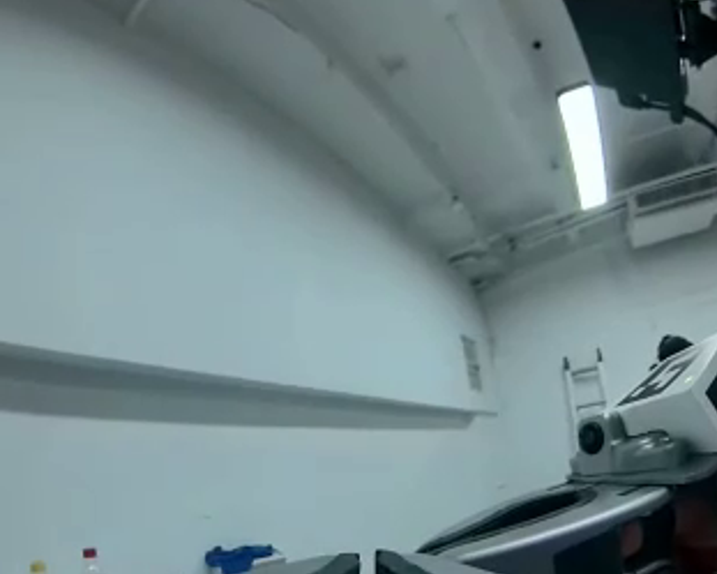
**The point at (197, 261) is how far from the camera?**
51.9 inches

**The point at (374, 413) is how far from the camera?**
79.5 inches

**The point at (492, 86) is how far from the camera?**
89.7 inches

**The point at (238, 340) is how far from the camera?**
52.2 inches

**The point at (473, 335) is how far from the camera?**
139.0 inches

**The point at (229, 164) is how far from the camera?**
65.3 inches

